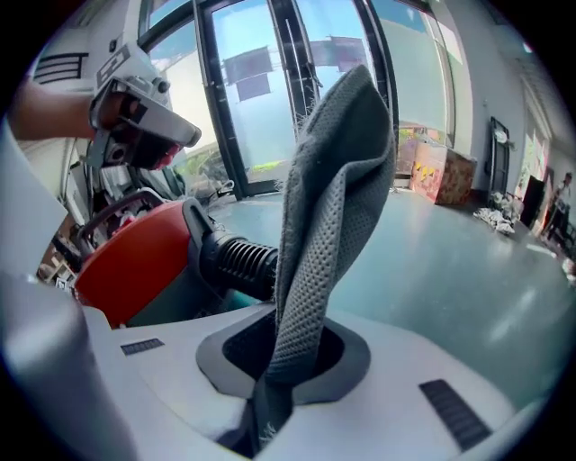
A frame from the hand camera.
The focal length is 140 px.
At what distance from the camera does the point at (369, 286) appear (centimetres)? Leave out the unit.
36.8
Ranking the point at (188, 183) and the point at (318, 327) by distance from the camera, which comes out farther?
point at (188, 183)
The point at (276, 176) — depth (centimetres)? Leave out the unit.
120.0
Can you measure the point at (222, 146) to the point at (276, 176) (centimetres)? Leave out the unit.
57.6
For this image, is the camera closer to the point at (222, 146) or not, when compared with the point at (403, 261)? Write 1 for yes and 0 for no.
0
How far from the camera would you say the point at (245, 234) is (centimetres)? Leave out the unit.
79.3
